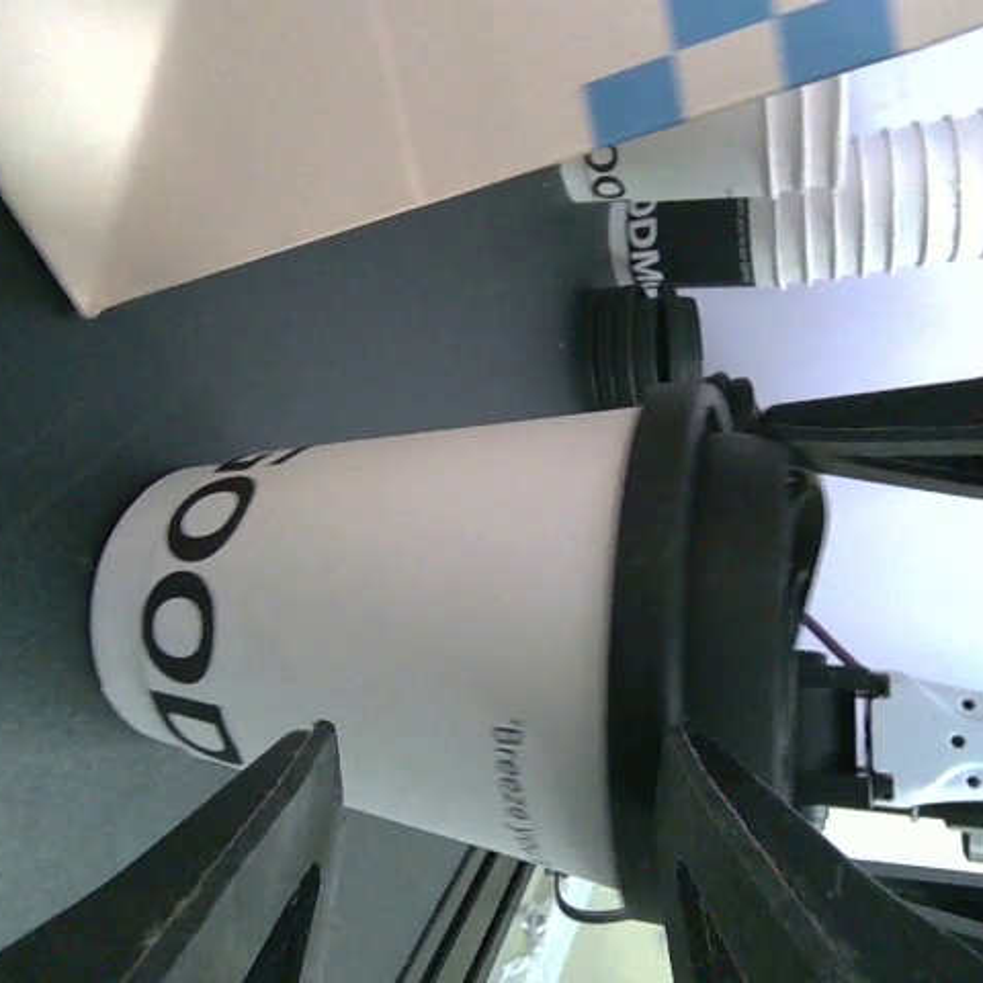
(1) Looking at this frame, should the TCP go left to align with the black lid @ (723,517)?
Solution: Nope.
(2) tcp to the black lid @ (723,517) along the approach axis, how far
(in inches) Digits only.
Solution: 1.0
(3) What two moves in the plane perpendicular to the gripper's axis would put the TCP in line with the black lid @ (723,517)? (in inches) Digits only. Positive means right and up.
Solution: 1.2, 0.9
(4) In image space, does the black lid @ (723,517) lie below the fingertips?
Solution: Nope.
